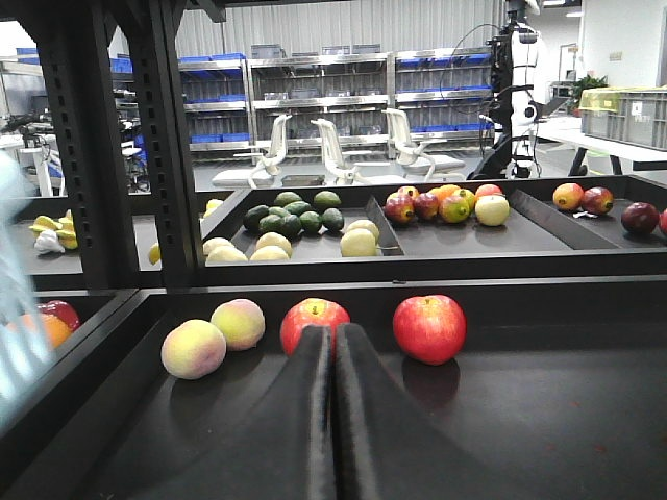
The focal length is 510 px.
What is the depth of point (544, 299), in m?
0.791
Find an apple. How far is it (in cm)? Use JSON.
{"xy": [429, 323], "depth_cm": 67.4}
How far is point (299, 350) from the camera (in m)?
0.100
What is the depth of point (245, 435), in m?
0.073
